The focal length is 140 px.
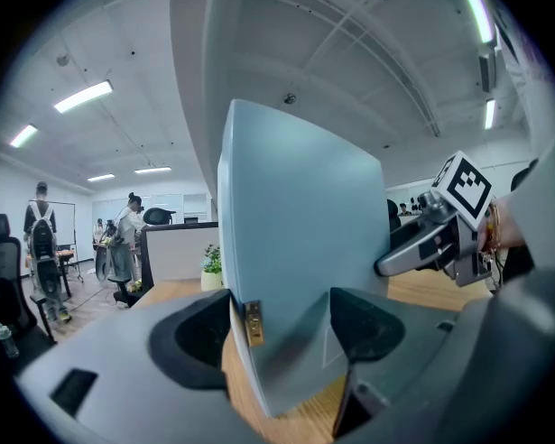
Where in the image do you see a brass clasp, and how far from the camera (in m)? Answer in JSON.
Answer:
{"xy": [253, 321], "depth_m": 0.070}

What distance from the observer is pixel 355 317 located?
0.059 metres

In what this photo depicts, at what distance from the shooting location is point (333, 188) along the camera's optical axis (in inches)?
4.13

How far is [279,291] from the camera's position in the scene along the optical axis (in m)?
0.079

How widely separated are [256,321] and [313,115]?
3.711 m

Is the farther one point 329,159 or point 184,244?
point 184,244

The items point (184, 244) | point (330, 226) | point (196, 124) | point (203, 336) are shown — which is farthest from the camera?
point (196, 124)

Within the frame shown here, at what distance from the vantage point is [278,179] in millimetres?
86

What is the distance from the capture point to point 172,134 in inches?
104.00

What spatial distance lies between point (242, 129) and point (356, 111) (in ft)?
12.395

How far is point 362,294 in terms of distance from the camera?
0.223 feet

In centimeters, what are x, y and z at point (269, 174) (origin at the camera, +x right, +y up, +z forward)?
(-0.5, 3.0, 8.4)

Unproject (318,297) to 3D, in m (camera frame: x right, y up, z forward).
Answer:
(0.030, -0.057, 0.092)

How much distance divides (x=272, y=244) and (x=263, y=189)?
0.109 feet

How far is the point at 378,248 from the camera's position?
0.123 m

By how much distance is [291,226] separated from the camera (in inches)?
3.45

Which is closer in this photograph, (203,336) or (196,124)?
(203,336)

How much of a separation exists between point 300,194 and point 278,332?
0.313 ft

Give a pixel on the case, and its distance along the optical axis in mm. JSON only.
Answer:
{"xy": [299, 248], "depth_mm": 89}
